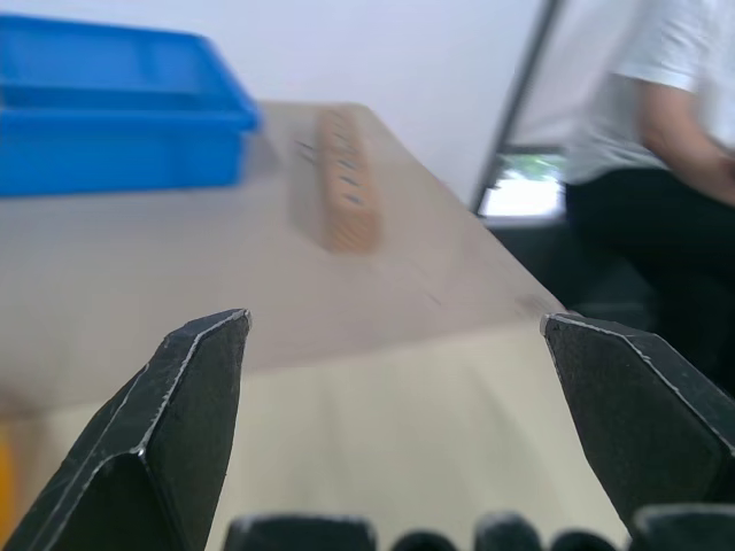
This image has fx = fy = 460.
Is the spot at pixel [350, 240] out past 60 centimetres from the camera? No.
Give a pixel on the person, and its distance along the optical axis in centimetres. [666, 138], 80 centimetres
